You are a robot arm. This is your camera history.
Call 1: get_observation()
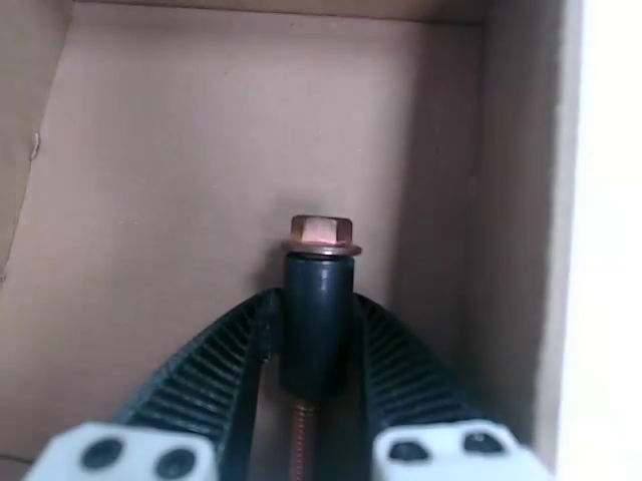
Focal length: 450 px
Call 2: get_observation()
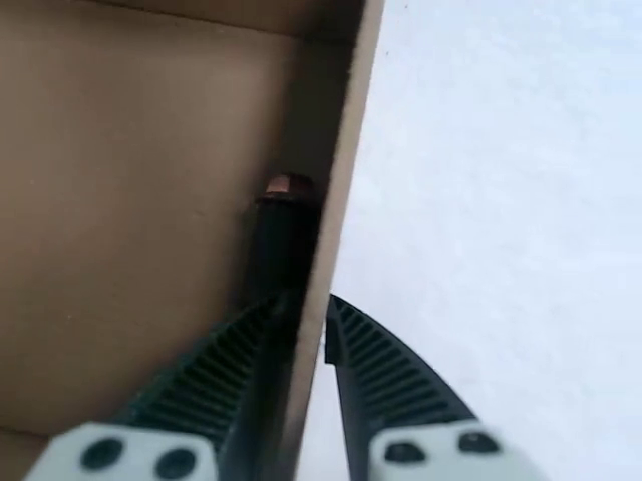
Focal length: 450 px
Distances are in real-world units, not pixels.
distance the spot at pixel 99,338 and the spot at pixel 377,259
around 3.6 inches
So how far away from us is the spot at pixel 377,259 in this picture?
around 6.1 inches
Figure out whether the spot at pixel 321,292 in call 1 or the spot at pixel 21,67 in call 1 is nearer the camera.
the spot at pixel 321,292 in call 1
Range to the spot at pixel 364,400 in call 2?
around 3.6 inches
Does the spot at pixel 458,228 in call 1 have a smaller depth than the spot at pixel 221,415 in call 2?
no
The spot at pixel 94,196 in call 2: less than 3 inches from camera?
no
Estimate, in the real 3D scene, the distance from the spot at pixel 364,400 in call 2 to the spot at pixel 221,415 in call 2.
around 1.1 inches
